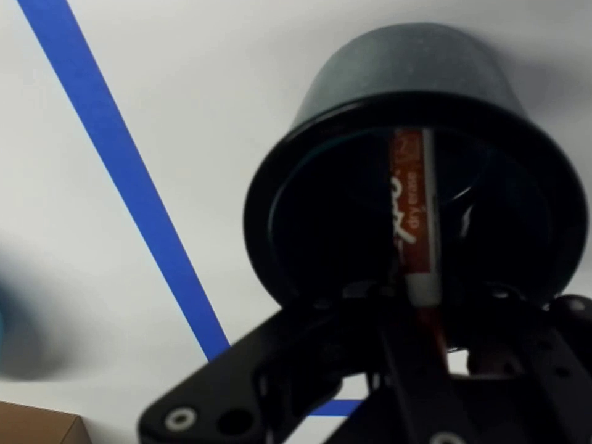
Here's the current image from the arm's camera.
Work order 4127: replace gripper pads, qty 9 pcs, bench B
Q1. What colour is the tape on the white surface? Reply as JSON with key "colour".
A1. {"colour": "blue"}

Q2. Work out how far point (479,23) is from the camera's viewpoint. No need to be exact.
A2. about 18 cm

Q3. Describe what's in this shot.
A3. A dark gripper is at an Expo dry erase pen in front of a dark, round, cup-like container, on a white surface with blue strips.

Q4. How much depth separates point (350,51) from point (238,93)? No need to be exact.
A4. about 4 cm

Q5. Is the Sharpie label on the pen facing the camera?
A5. The label facing the camera reads Expo, not Sharpie.

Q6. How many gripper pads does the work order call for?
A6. It calls for 9 pcs.

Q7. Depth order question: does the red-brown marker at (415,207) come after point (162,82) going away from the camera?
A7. no

